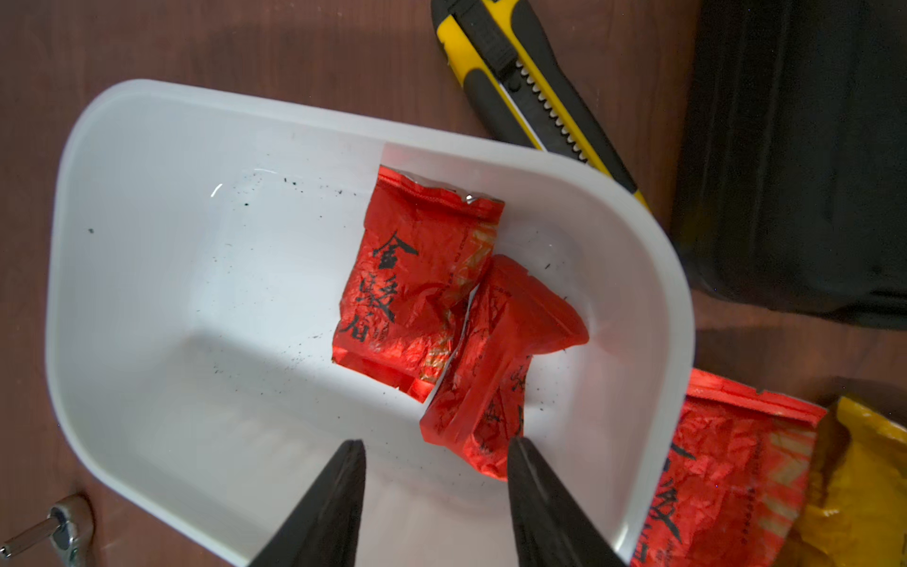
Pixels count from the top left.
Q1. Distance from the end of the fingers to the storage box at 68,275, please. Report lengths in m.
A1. around 0.187 m

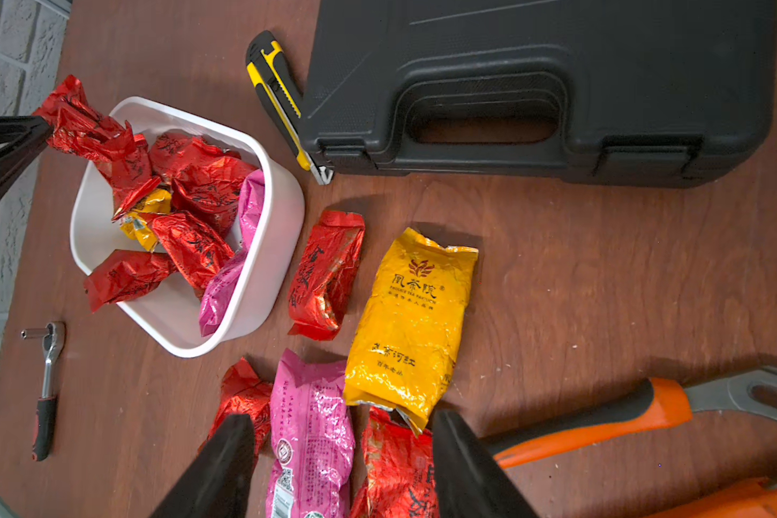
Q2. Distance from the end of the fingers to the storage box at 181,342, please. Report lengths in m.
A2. around 0.221 m

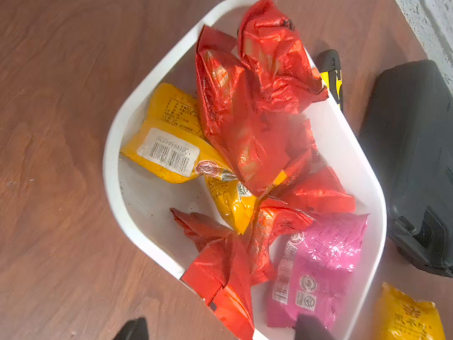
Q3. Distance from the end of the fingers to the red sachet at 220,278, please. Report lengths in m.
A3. around 0.055 m

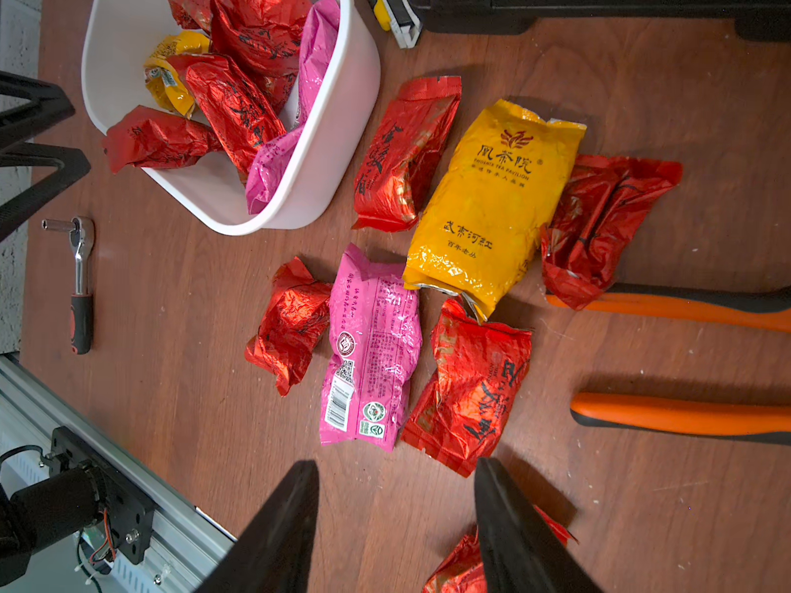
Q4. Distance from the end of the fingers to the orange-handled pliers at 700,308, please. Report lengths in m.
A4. around 0.153 m

